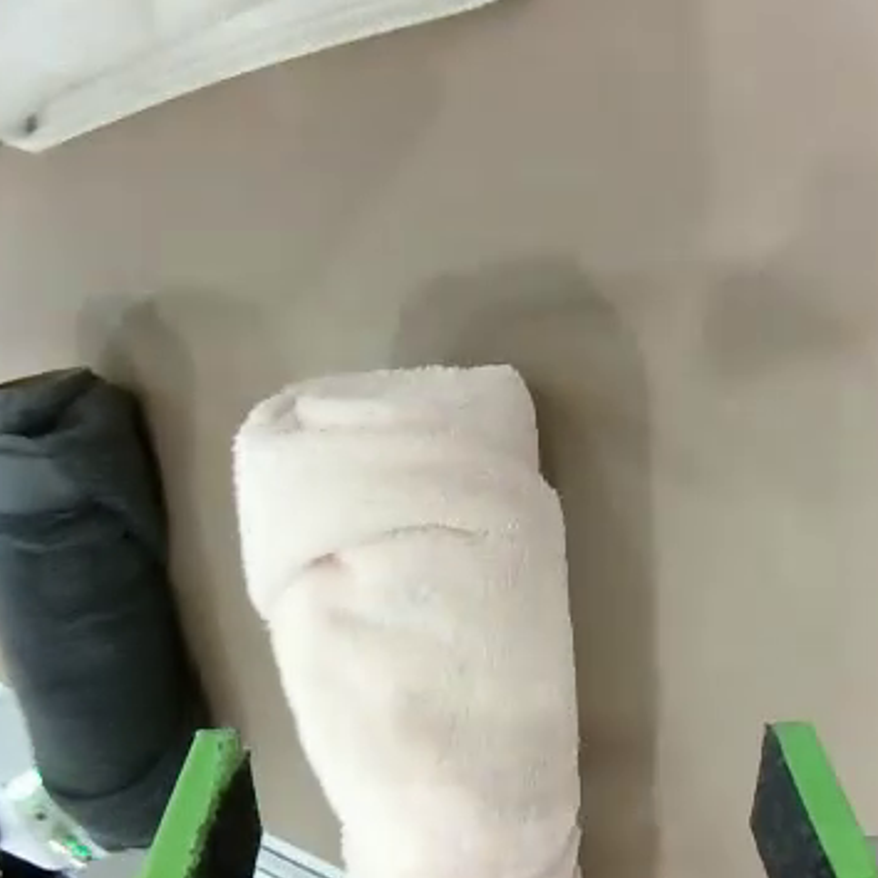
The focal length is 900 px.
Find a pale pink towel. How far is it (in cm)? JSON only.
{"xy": [435, 658], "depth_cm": 20.2}
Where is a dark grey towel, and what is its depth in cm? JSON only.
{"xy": [70, 586], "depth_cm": 30.5}
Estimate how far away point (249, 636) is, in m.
0.35
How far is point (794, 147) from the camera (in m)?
0.18
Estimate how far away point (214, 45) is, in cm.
23.5
